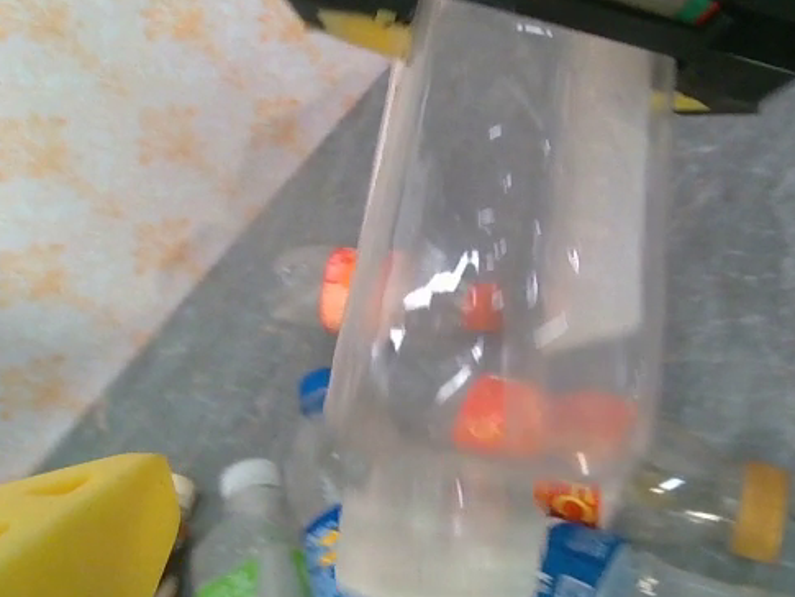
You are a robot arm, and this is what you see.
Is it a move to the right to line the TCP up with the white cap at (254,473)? No.
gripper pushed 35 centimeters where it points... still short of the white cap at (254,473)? No.
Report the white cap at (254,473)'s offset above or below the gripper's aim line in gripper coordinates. Down by 20.8 centimeters.
